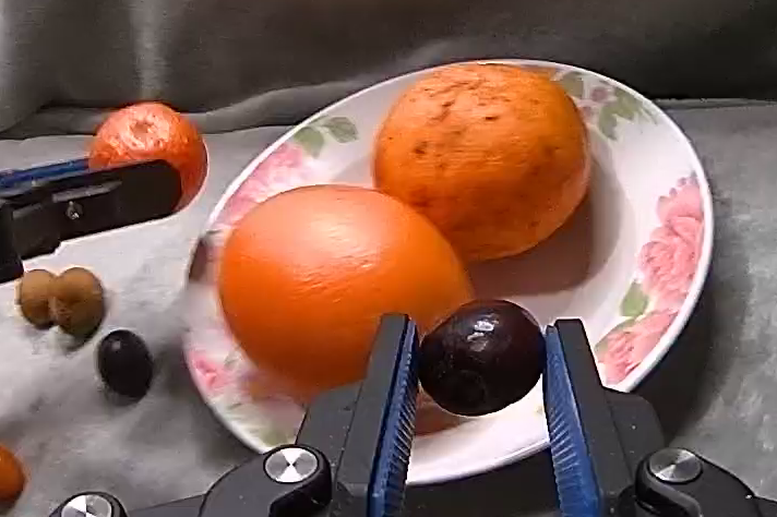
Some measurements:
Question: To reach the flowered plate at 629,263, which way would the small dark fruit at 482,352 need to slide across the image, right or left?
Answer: Right

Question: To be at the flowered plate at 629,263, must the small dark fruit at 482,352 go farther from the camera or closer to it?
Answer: Farther

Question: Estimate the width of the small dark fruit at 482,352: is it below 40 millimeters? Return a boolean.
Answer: True

